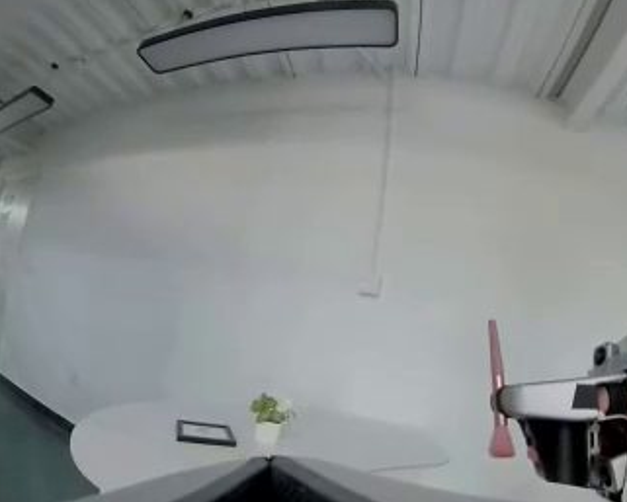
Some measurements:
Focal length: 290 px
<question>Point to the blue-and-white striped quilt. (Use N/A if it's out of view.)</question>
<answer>N/A</answer>
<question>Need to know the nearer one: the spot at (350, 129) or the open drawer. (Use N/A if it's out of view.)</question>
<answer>N/A</answer>
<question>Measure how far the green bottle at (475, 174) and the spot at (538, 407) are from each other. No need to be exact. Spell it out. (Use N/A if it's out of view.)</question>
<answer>N/A</answer>
